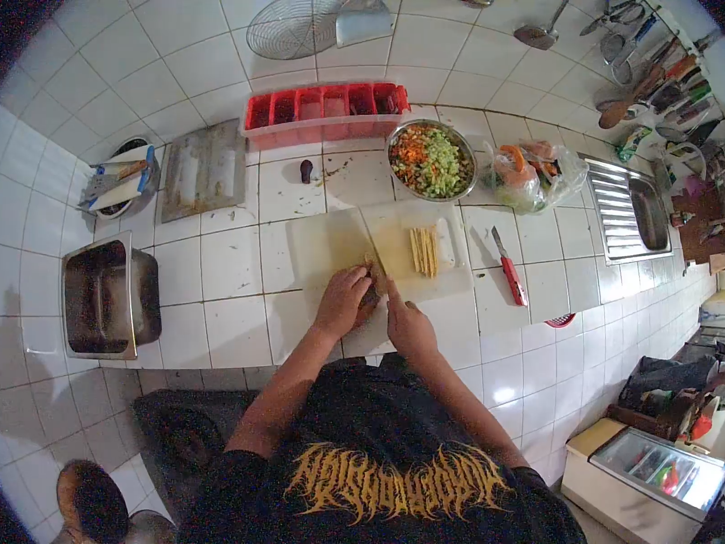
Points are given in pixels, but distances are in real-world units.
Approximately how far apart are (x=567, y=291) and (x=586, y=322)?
4.568 feet

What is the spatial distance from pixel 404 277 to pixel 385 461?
0.398m

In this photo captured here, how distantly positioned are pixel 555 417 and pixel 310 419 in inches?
78.56

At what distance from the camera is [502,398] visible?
56.56 inches

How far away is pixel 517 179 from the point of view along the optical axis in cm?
53.5

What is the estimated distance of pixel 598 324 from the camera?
1.511 m

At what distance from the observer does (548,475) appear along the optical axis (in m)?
1.268

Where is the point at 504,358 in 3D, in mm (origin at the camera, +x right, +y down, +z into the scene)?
(838, 509, 1442)

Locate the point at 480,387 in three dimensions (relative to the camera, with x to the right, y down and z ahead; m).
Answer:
(0.696, 0.680, 1.441)

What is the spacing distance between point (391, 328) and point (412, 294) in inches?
4.51

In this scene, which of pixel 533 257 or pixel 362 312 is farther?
pixel 533 257

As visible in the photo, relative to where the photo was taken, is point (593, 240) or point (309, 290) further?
point (593, 240)

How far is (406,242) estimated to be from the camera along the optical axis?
59.4 cm

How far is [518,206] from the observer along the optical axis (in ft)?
1.944

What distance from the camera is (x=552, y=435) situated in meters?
1.397

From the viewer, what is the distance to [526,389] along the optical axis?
1.458 m

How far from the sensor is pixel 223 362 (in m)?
0.538

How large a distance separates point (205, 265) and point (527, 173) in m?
0.773

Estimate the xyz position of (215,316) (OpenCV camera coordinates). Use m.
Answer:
(-0.333, 0.095, 0.559)

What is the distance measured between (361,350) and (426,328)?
14.5 cm
